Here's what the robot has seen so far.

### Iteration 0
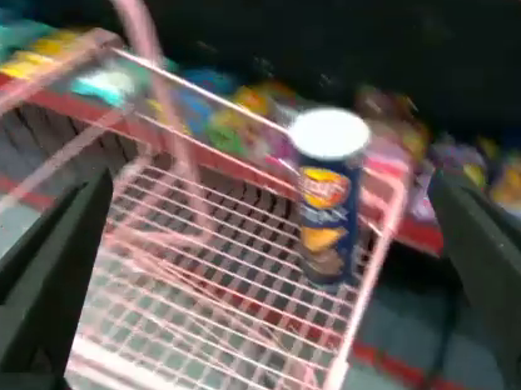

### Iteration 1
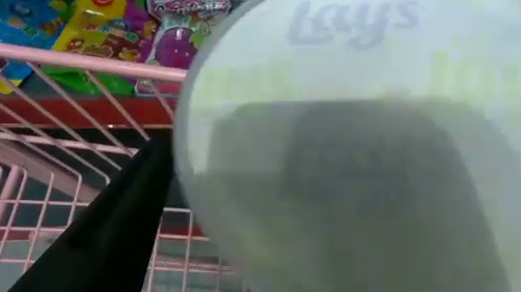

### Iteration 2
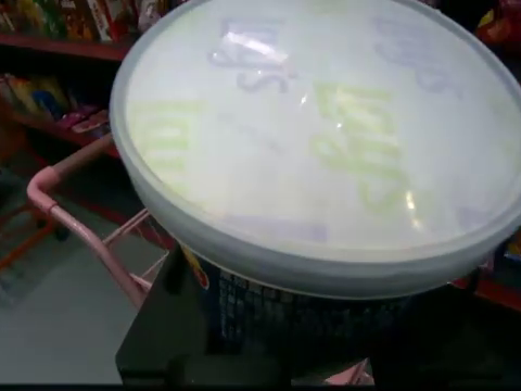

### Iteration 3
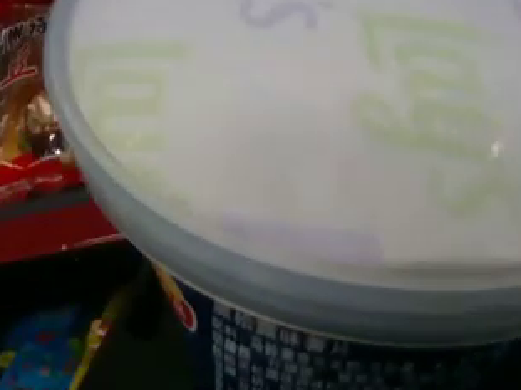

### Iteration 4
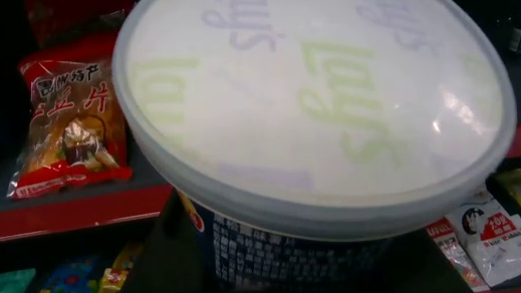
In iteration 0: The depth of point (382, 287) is 106.2 centimeters.
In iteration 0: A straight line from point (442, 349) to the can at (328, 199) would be 77.6 centimeters long.
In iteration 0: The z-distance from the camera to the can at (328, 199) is 40.4 centimeters.
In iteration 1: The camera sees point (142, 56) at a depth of 44.1 centimeters.
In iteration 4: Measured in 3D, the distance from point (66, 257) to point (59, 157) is 56.6 centimeters.
